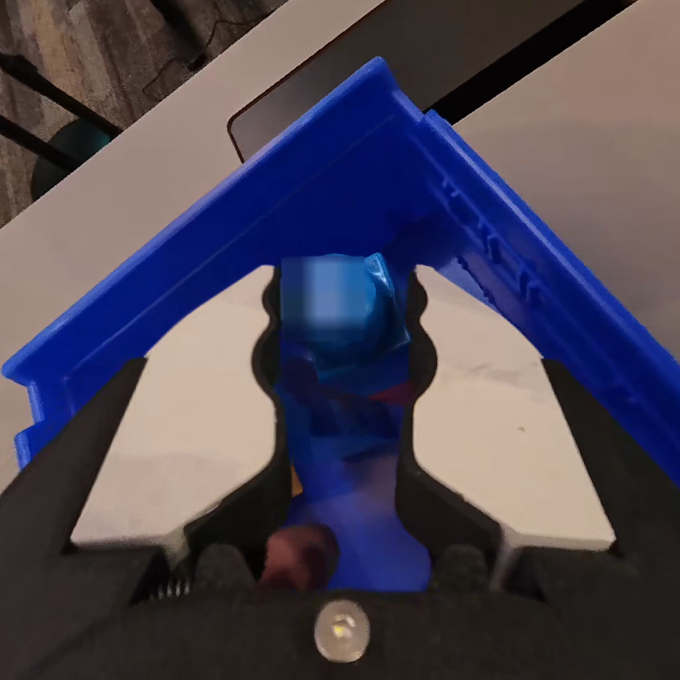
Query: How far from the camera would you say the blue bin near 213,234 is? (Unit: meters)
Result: 0.201 meters
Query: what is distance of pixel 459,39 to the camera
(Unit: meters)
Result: 0.272 meters
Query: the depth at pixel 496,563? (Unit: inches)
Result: 2.6 inches
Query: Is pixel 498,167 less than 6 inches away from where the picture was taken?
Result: nope
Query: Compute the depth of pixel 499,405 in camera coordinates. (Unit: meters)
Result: 0.082 meters
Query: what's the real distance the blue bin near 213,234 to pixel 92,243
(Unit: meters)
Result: 0.215 meters
